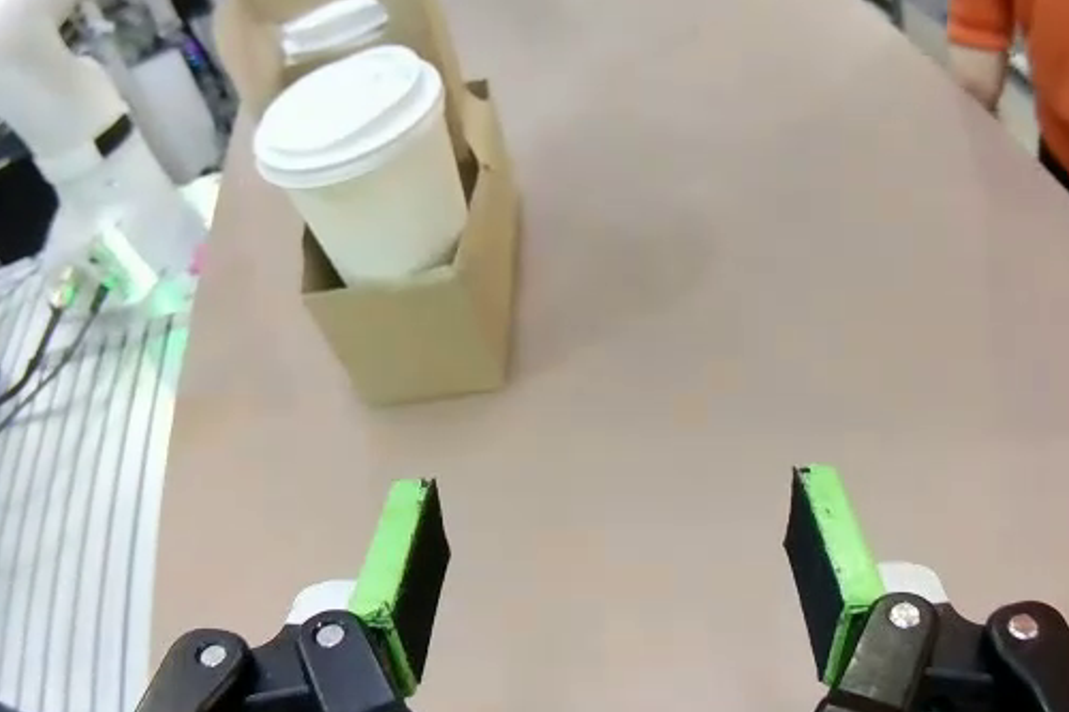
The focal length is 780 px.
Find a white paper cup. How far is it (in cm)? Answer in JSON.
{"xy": [353, 142], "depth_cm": 31.4}
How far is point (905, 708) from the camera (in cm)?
7.9
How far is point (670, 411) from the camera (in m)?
0.39
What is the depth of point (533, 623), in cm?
32.8
